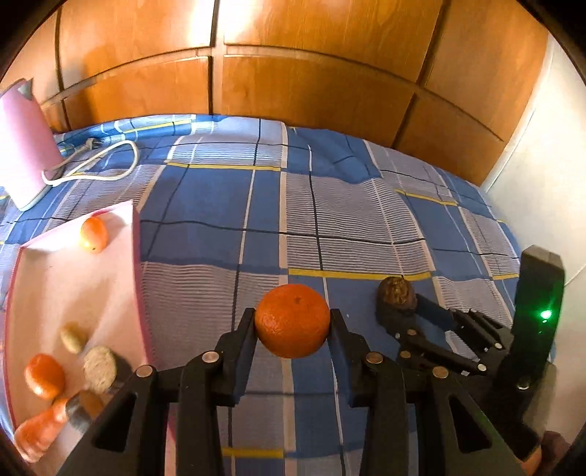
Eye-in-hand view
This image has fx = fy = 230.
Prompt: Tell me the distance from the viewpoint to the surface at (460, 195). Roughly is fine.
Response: Around 14 inches.

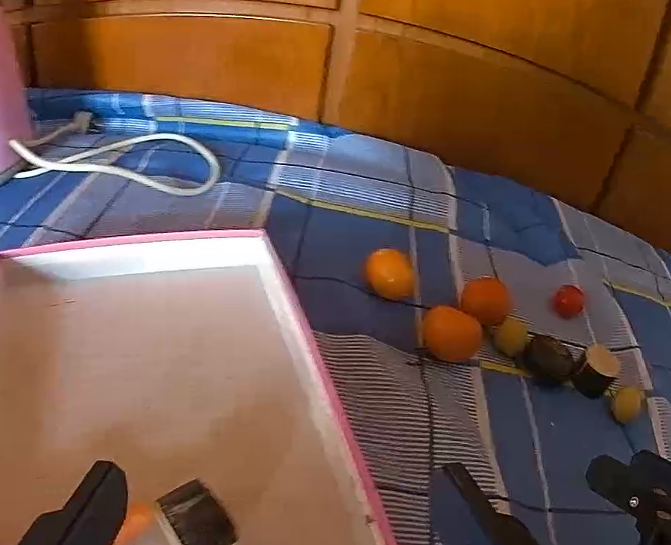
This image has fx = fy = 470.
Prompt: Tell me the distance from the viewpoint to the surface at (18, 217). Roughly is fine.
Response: Around 13 inches.

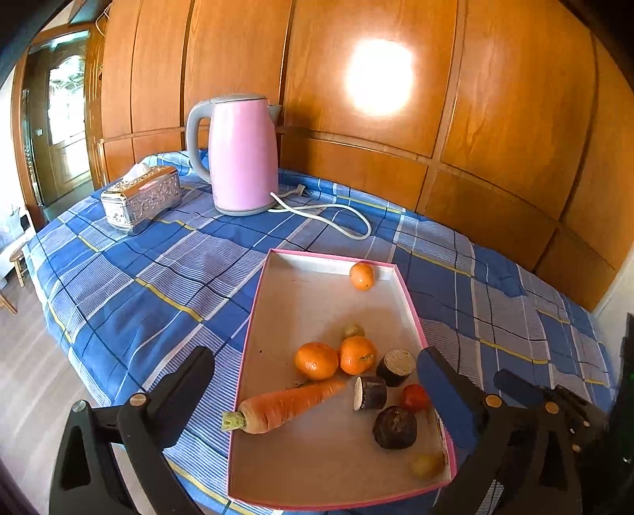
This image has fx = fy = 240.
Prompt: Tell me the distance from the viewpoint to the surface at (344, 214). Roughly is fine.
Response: Around 20 inches.

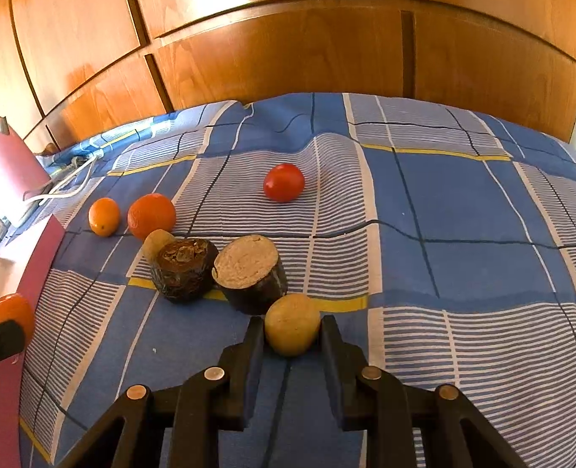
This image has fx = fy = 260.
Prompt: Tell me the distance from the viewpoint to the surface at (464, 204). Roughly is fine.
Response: Around 6 inches.

